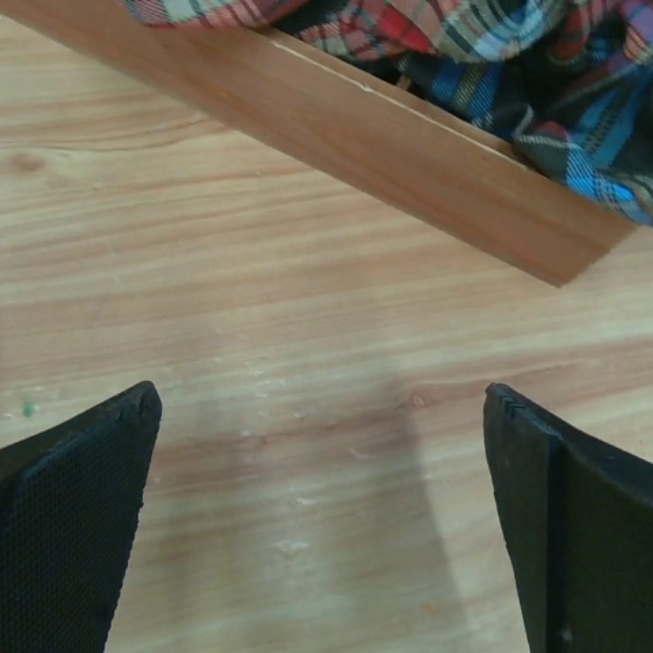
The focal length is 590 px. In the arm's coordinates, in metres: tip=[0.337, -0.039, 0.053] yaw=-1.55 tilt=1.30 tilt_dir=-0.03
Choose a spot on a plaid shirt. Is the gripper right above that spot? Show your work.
Plaid shirt: pixel (616, 85)
Spot straight below the gripper: (299, 439)
Gap right in the image ≈ 0.080 m
Gap up in the image ≈ 0.091 m
Image right, in the arm's axes = (cos(yaw), sin(yaw)) = (cos(-1.55), sin(-1.55)) = (0.021, -1.000)
Image up, in the arm's axes = (-sin(yaw), cos(yaw)) = (1.000, 0.021)
Move = gap right * image right + gap up * image up = 0.080 * (0.021, -1.000) + 0.091 * (1.000, 0.021) = (0.093, -0.078) m
Target = tip + move = (0.337, -0.039) + (0.093, -0.078) = (0.430, -0.117) m
Distance to move = sqrt(0.093^2 + (-0.078)^2) = 0.121 m
Lined up (within 0.02 m)? 0.121 >= 0.02, so no
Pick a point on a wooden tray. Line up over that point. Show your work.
Wooden tray: pixel (293, 95)
Spot straight below the gripper: (299, 439)
Gap right in the image ≈ -0.012 m
Gap up in the image ≈ 0.111 m
Image right, in the arm's axes = (cos(yaw), sin(yaw)) = (cos(-1.55), sin(-1.55)) = (0.021, -1.000)
Image up, in the arm's axes = (-sin(yaw), cos(yaw)) = (1.000, 0.021)
Move = gap right * image right + gap up * image up = -0.012 * (0.021, -1.000) + 0.111 * (1.000, 0.021) = (0.111, 0.014) m
Target = tip + move = (0.337, -0.039) + (0.111, 0.014) = (0.448, -0.025) m
Distance to move = sqrt(0.111^2 + 0.014^2) = 0.112 m
Lined up before moving (within 0.02 m)? 0.112 >= 0.02, so no
